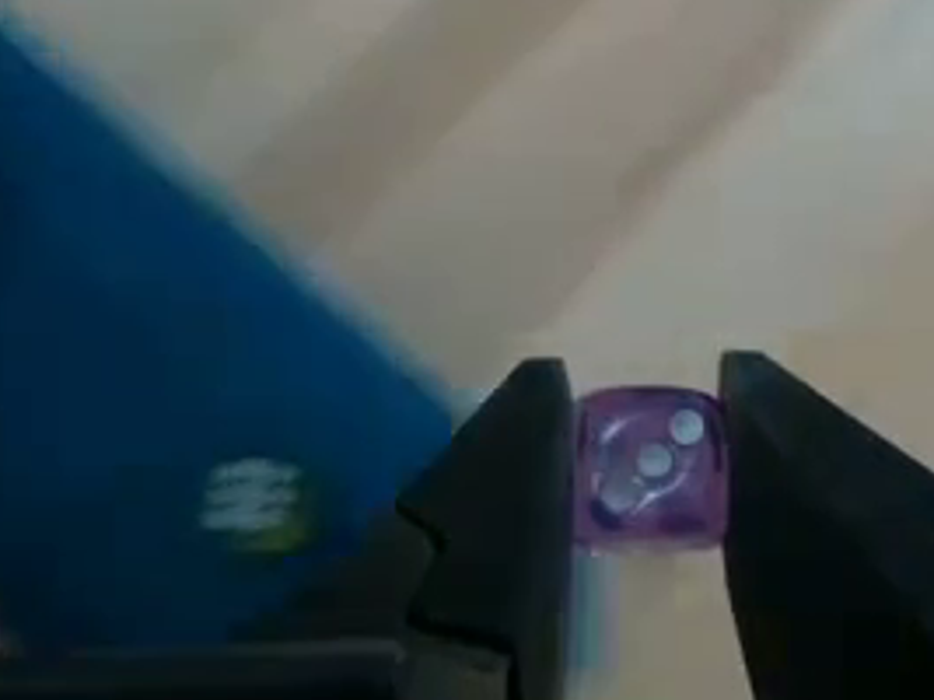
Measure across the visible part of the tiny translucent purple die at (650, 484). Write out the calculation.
Real size ≈ 1.4 cm
Endpoints: (650, 386), (650, 547)
Size in the image = 547 - 386 = 161 px
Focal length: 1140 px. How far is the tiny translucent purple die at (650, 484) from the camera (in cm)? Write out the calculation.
Distance = focal length × real size / size in the image = 1140 × 1.4 / 161 = 9.9 cm
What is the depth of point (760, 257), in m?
0.230
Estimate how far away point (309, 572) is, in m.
0.196
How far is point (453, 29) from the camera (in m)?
0.249
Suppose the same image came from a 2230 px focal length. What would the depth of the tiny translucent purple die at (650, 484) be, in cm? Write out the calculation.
Distance = focal length × real size / size in the image = 2230 × 1.4 / 161 = 19.4 cm
